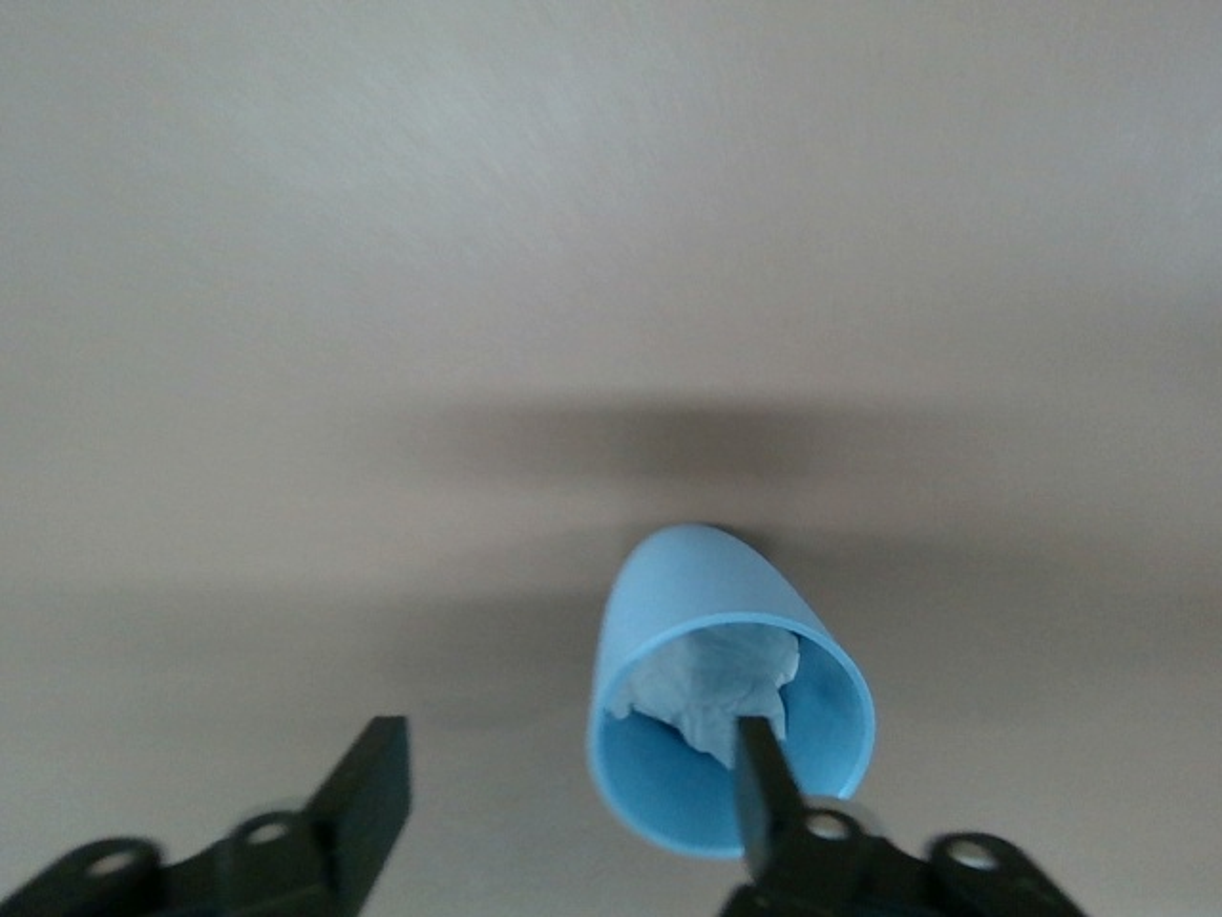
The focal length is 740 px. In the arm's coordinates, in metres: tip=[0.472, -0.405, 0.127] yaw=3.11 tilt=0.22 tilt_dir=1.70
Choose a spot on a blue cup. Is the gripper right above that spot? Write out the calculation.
Blue cup: at (690, 577)
Spot straight below the gripper: (577, 520)
Offset right in the image ≈ 0.037 m
Offset up in the image ≈ 0.005 m, after correcting for the viewing angle (in raw pixels, the point is below the landing spot)
Image right, in the arm's axes = (cos(yaw), sin(yaw)) = (cos(3.11), sin(3.11)) = (-1.000, 0.032)
Image up, in the arm's axes = (-sin(yaw), cos(yaw)) = (-0.032, -1.000)
Move = offset right × image right + offset up × image up = 0.037 × (-1.000, 0.032) + 0.005 × (-0.032, -1.000) = (-0.037, -0.004) m
Goal = tip + move = (0.472, -0.405) + (-0.037, -0.004) = (0.435, -0.409) m
Length of the move = √((-0.037)² + (-0.004)²) = 0.037 m
Lined up (within 0.02 m)? 0.037 ≥ 0.02, so no
